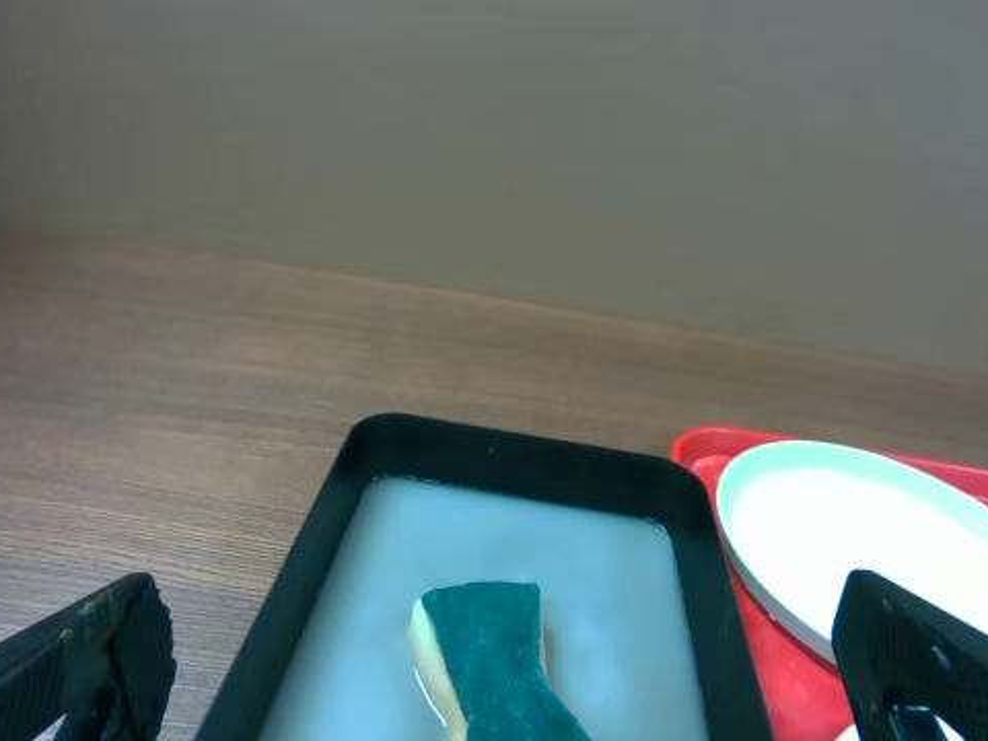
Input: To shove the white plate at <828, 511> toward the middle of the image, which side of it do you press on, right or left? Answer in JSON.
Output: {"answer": "right"}
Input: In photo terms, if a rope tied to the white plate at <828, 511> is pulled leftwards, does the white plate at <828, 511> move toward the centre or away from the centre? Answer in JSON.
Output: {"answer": "toward the centre"}
